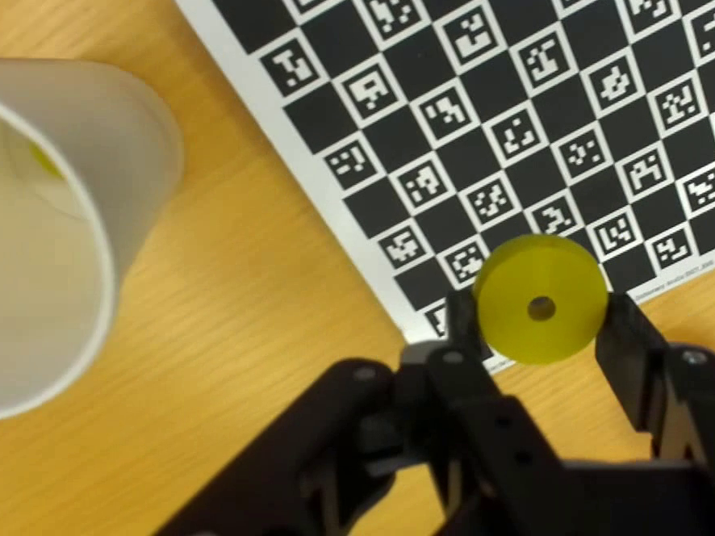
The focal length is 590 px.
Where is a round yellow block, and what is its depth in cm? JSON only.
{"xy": [538, 288], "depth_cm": 16.0}
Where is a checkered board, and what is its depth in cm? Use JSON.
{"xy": [646, 105], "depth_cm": 22.3}
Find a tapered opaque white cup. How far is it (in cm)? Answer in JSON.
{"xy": [47, 137], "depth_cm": 11.7}
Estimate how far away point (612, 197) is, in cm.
24.0
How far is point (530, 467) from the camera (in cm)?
8.6
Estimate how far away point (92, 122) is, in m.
0.145
